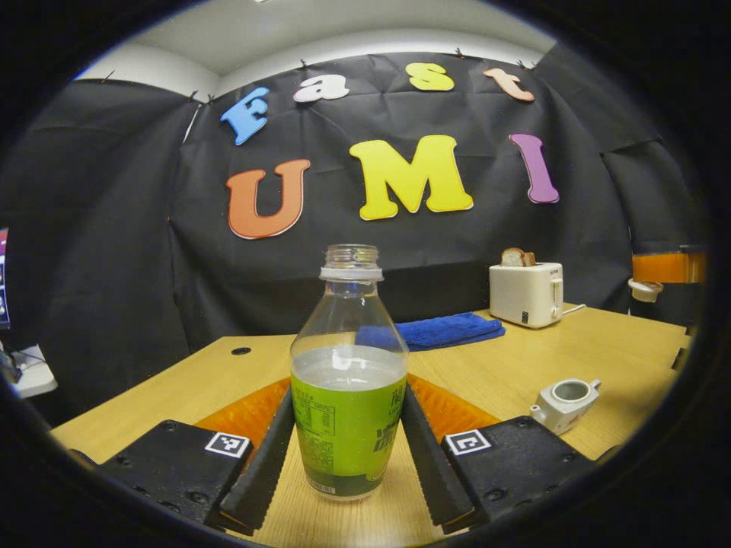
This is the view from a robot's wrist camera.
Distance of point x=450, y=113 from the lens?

62.6 cm

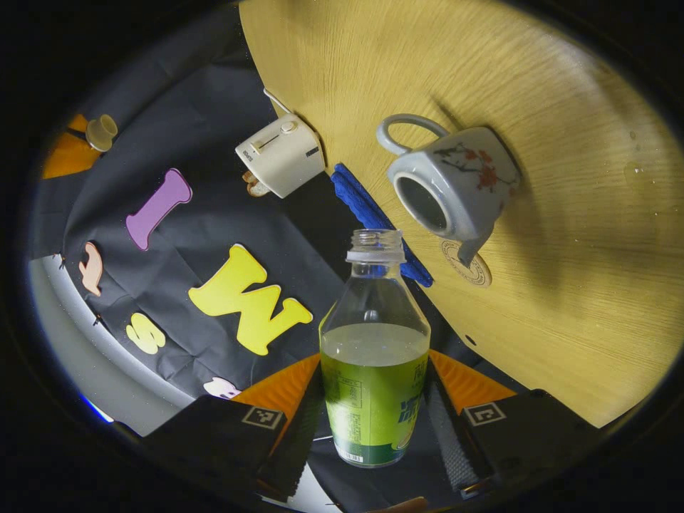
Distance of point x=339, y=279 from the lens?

63.1 cm

